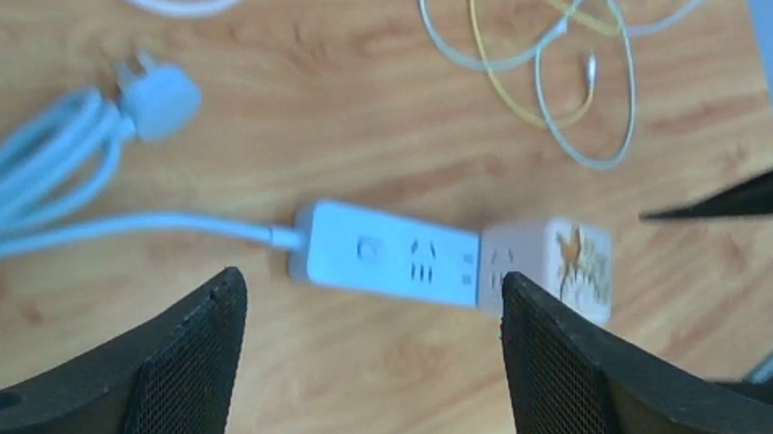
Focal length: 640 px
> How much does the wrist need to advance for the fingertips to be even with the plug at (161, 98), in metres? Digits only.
0.140
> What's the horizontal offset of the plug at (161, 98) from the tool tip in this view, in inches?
left 3.8
